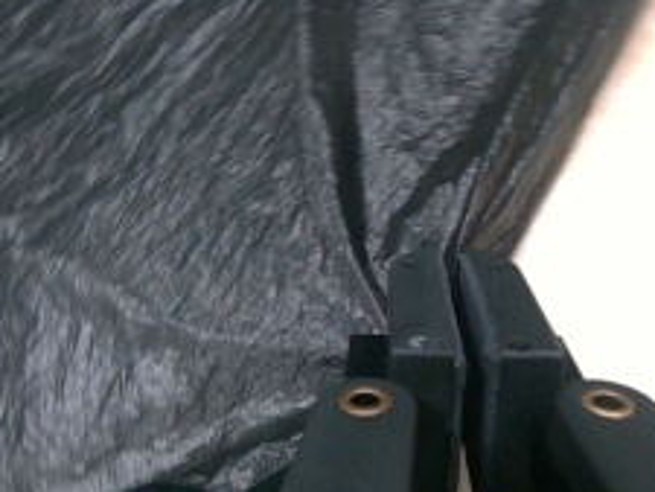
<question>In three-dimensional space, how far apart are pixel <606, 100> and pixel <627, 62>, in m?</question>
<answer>0.015 m</answer>
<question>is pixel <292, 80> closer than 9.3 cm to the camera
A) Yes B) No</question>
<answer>B</answer>
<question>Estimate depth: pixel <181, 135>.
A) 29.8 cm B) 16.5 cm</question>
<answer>B</answer>
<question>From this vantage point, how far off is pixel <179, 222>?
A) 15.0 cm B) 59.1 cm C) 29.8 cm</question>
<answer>A</answer>
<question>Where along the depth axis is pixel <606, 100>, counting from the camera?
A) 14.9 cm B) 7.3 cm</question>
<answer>A</answer>
